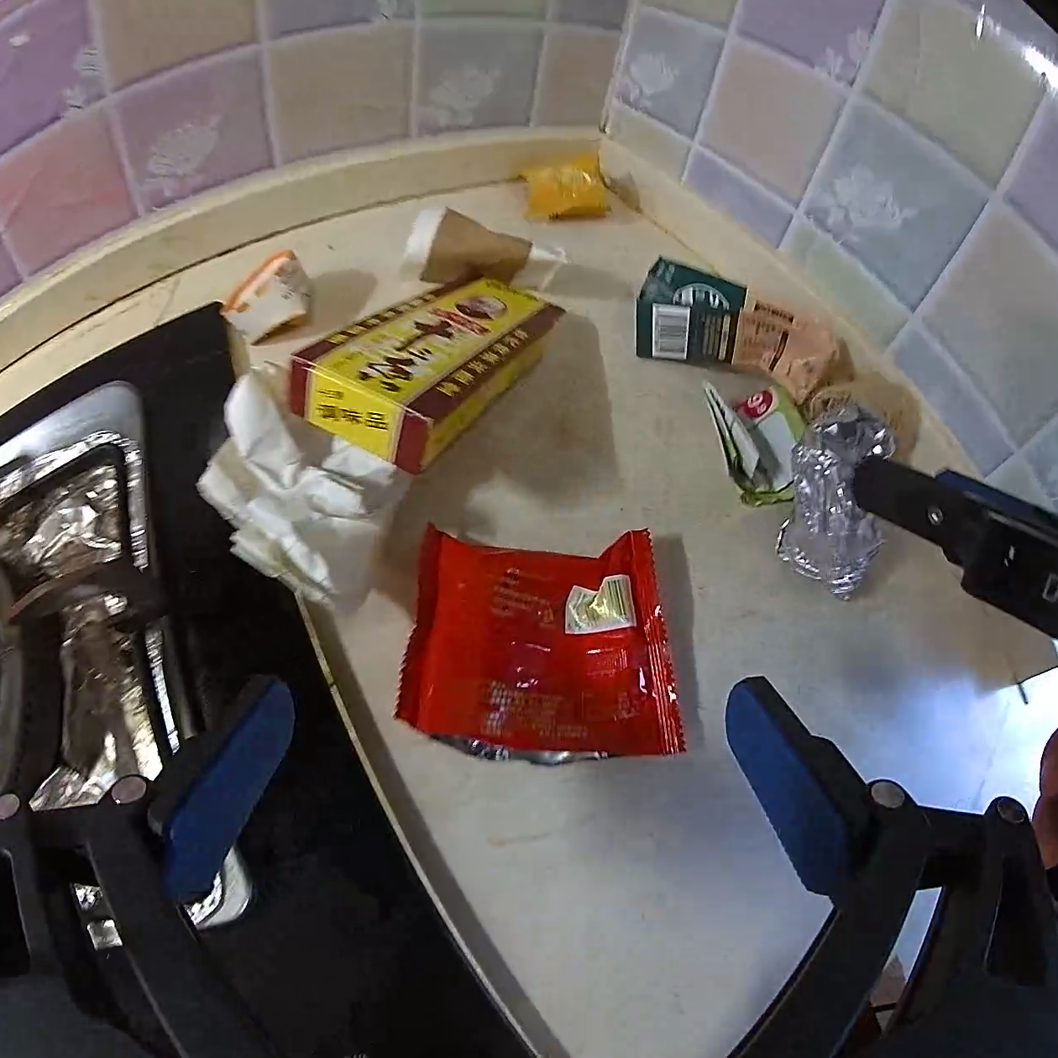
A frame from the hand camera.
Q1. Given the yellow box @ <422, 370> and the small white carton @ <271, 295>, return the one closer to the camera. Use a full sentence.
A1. In the comparison between the yellow box @ <422, 370> and the small white carton @ <271, 295>, the closer to the camera is the yellow box.

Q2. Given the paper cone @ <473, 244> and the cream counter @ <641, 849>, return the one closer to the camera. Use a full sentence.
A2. In the comparison between the paper cone @ <473, 244> and the cream counter @ <641, 849>, the closer to the camera is the cream counter.

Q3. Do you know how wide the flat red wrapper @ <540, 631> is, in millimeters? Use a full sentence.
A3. Side to side, the width of the flat red wrapper @ <540, 631> is about 90 mm.

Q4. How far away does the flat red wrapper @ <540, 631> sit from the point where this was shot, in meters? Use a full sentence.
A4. In this image, the depth of the flat red wrapper @ <540, 631> is roughly 0.174 m.

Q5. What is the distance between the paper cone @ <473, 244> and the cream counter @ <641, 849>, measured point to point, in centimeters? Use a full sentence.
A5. The 3D distance between the paper cone @ <473, 244> and the cream counter @ <641, 849> comes to 26.6 cm.

